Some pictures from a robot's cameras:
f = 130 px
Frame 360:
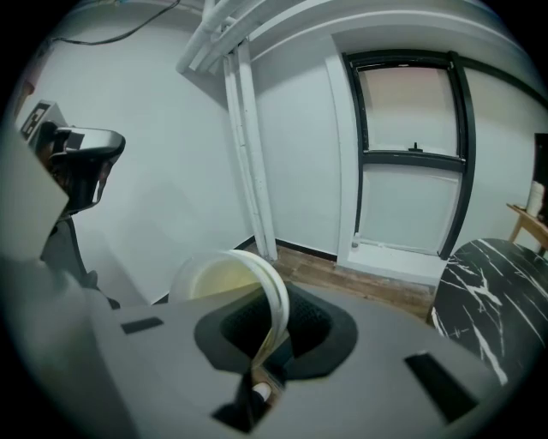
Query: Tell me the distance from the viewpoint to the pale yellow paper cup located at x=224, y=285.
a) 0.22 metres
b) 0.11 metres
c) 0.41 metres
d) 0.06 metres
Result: b
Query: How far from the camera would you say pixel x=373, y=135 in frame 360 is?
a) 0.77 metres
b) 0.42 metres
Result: a
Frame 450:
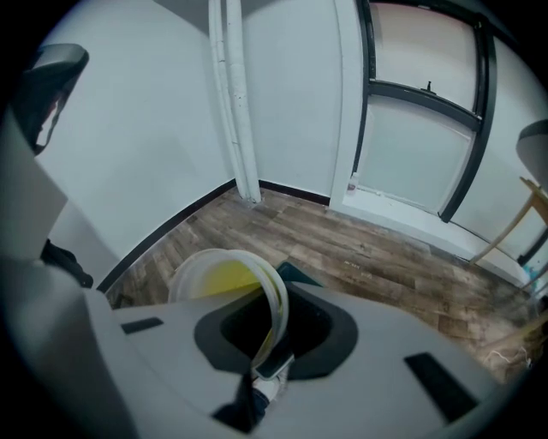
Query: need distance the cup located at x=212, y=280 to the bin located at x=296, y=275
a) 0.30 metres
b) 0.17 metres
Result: a
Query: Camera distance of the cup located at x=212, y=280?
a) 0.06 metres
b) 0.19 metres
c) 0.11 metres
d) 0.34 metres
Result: c
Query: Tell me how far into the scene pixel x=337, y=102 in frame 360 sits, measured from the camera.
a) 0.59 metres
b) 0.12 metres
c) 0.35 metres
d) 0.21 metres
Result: a
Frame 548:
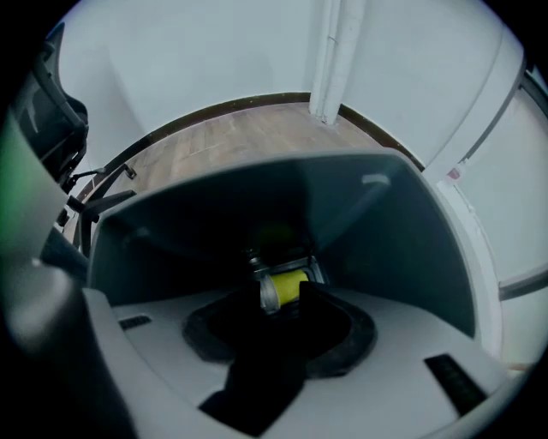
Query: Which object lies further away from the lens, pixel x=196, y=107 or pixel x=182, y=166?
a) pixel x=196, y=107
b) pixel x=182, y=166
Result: a
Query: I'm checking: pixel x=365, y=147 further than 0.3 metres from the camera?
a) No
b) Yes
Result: b
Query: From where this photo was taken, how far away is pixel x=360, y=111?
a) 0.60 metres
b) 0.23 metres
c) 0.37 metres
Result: a
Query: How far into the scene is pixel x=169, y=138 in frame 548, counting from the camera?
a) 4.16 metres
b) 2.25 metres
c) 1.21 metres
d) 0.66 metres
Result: d
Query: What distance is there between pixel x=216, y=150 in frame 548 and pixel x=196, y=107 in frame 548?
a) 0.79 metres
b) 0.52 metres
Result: b
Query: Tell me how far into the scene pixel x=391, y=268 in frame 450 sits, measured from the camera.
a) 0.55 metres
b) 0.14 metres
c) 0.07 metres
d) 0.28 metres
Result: a
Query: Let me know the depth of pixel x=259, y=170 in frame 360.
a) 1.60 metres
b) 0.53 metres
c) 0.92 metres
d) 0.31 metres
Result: c
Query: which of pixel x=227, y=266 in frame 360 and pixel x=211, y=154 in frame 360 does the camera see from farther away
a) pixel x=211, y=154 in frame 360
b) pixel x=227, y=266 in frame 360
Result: a
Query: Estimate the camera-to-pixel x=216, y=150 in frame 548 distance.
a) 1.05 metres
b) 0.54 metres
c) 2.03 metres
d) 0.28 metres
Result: b
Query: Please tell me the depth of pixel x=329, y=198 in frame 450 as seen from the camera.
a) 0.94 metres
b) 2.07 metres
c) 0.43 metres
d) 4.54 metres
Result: a
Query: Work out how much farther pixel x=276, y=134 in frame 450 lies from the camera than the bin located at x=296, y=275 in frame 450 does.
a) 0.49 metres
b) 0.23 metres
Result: a
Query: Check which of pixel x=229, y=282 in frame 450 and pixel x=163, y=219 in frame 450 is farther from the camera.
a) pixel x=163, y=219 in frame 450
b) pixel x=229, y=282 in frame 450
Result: a
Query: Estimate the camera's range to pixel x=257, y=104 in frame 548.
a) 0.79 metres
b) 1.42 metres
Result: a
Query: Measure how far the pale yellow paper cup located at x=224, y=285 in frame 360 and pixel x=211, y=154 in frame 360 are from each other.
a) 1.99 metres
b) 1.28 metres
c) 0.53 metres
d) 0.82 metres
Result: b
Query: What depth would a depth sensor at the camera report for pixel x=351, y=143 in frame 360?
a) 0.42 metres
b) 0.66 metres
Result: b
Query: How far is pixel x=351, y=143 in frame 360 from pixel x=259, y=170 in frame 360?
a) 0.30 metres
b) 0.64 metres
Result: b
